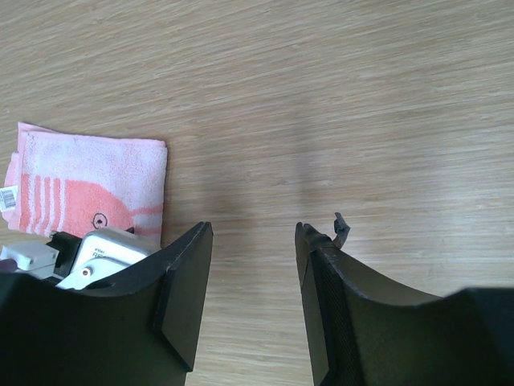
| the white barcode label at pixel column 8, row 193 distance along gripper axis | 18.2 centimetres. |
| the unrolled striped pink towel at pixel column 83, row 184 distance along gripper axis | 15.9 centimetres. |
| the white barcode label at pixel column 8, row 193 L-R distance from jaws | Left: 33.1 centimetres. |
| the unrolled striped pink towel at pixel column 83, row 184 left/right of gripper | Left. |
